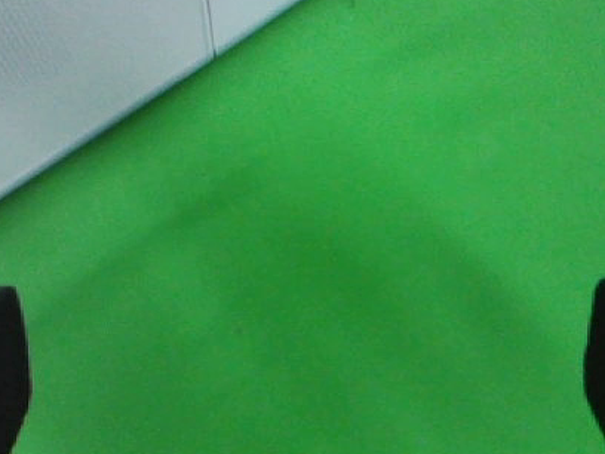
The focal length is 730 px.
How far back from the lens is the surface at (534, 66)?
0.232m
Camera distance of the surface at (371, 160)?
0.223m
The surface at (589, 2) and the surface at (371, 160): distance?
0.095m
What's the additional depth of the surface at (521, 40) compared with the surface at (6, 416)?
0.121m
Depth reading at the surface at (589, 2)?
0.239m
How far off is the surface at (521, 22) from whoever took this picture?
0.237m
